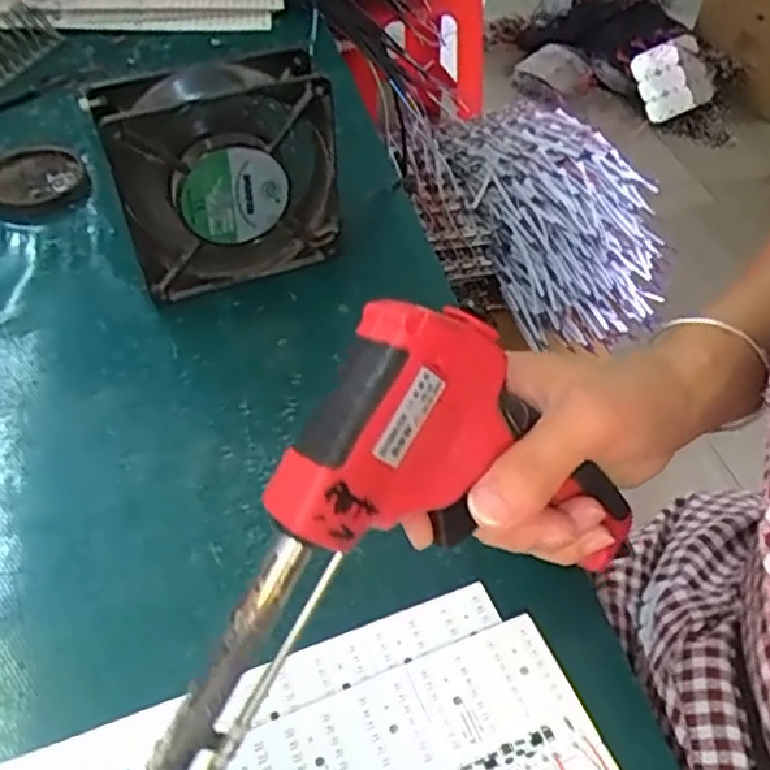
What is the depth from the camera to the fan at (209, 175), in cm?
45.0
